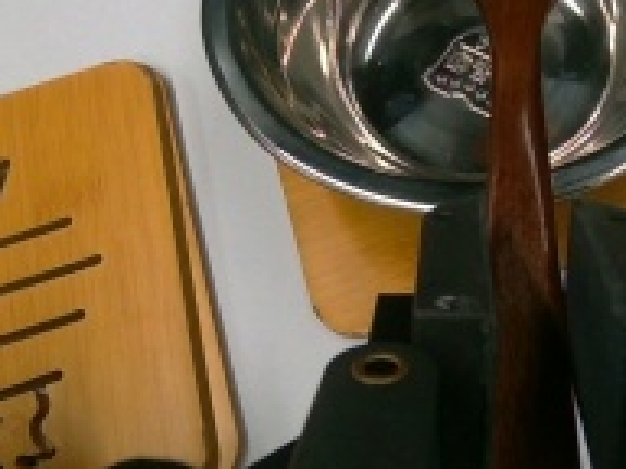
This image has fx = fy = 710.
<question>how far apart the surface at [226, 37] and the surface at [604, 398]
In meters, please. Roughly is fine.</question>
<answer>0.14 m</answer>
<question>distance camera the surface at [164, 70]
In meters, please. Roughly is fine.</question>
<answer>0.25 m</answer>
<question>Depth of the surface at [461, 245] from the viewer? In meters, please. Roughly is fine.</question>
<answer>0.09 m</answer>
<question>The surface at [226, 37] and the dark brown wooden spoon located at [513, 56]: which of them is farther from the lens?</question>
<answer>the surface at [226, 37]</answer>
<question>What depth does the camera see the surface at [523, 327] at? In meters, please. Roughly is fine.</question>
<answer>0.09 m</answer>
<question>I'm trying to figure out if the surface at [604, 398] or the surface at [321, 213] is closer to the camera. Which?</question>
<answer>the surface at [604, 398]</answer>
<question>Work out how far the surface at [190, 301] is from the camera's viewpoint. In meters, please. Roughly is fine.</question>
<answer>0.21 m</answer>
